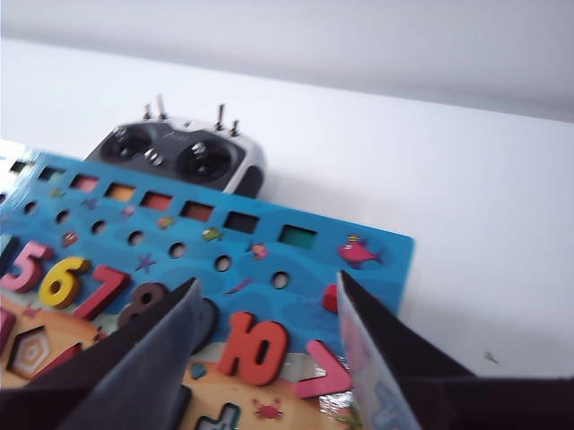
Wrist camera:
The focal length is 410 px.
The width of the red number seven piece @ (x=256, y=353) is 3.8 cm.
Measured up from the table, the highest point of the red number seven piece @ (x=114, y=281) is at 5.0 cm.
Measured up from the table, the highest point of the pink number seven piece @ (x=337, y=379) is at 4.3 cm.
